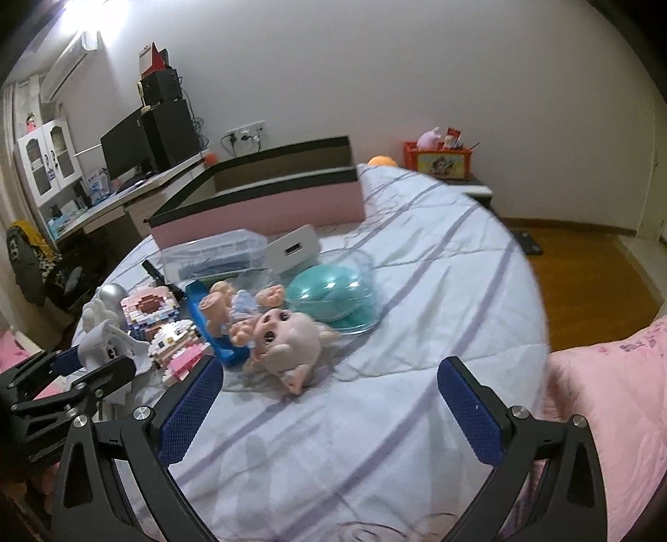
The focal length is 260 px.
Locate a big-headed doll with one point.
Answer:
(288, 334)

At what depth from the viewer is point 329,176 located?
237 mm

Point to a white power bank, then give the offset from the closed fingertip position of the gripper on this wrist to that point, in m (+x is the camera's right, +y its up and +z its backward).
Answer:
(292, 250), offset (-0.026, 0.061, -0.050)

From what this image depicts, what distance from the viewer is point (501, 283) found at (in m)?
0.162

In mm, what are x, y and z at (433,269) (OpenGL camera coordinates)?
(82, 13, -188)

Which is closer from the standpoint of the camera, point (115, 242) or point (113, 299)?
point (113, 299)

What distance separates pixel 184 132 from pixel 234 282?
137.0 centimetres

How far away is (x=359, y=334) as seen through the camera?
0.515 ft

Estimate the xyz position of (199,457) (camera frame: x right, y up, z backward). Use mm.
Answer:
(-70, -93, -104)

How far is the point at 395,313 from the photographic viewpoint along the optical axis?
0.536 ft

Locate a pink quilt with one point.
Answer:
(605, 375)

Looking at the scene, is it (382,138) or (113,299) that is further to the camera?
(382,138)

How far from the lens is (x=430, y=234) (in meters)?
0.222

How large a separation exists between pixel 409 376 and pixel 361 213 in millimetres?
182

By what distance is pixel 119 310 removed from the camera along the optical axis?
7.71 inches

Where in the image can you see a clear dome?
(334,296)

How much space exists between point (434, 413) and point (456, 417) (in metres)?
0.025

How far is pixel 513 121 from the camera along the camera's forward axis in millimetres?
948

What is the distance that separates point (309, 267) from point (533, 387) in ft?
0.560

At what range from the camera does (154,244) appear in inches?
13.31

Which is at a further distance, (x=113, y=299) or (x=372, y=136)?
(x=372, y=136)
